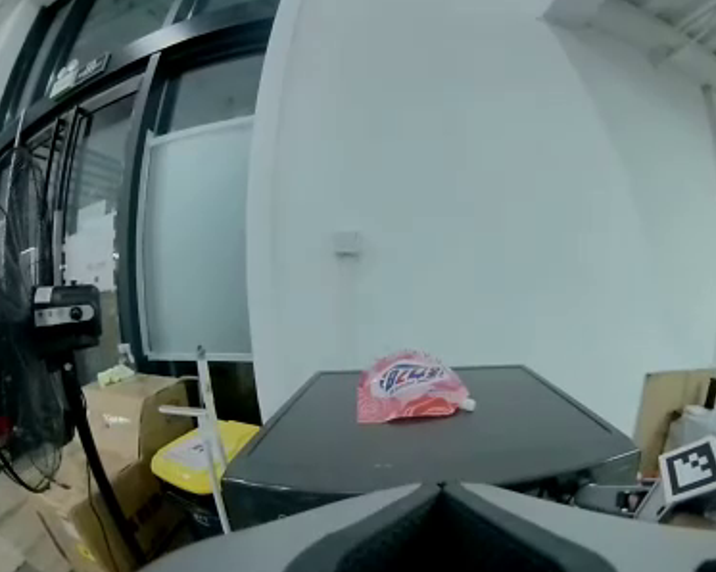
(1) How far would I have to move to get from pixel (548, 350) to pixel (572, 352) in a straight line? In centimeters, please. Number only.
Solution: 12.1
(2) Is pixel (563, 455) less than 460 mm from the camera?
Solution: Yes
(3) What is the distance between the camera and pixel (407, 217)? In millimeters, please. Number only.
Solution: 1051
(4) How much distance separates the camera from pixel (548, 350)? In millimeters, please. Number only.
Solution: 947
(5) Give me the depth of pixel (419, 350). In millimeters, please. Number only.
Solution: 1033
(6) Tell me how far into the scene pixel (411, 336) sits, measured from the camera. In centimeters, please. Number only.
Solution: 103.9
